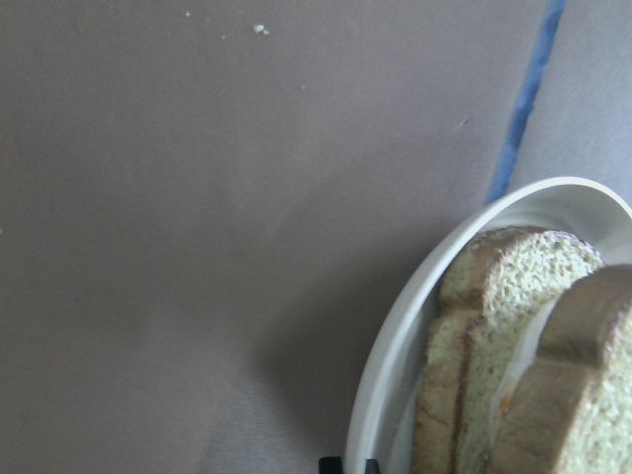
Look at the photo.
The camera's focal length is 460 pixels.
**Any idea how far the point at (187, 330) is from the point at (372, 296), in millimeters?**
Approximately 77 mm.

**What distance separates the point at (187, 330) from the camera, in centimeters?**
17.1 cm or so.

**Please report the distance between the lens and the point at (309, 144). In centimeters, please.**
The point at (309, 144) sits about 17.9 cm away.

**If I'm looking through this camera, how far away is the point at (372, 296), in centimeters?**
It's roughly 19.6 cm from the lens.

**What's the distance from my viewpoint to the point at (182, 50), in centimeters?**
15.8 cm or so.

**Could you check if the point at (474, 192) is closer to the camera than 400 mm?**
yep

